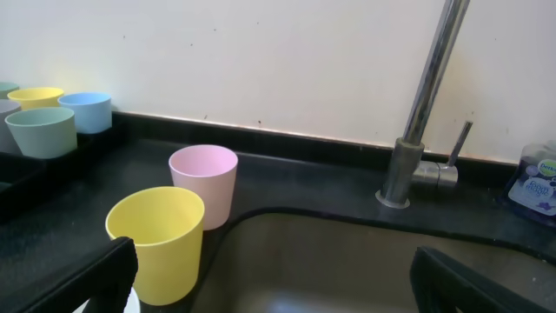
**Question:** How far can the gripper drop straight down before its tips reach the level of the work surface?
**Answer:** 16.8 centimetres

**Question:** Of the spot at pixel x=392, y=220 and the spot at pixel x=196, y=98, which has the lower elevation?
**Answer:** the spot at pixel x=392, y=220

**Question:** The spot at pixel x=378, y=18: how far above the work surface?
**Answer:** 23.8 centimetres

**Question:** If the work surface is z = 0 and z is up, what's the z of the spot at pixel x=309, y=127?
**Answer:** 6.1 centimetres

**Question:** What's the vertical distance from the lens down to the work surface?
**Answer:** 24.1 centimetres

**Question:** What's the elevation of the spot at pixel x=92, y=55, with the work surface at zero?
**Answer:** 14.4 centimetres

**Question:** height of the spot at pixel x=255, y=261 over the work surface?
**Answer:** 0.0 centimetres

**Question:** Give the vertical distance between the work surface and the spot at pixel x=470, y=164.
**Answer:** 3.6 centimetres

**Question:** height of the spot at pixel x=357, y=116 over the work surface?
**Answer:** 9.1 centimetres

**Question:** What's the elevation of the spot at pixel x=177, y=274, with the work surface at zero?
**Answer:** 4.0 centimetres

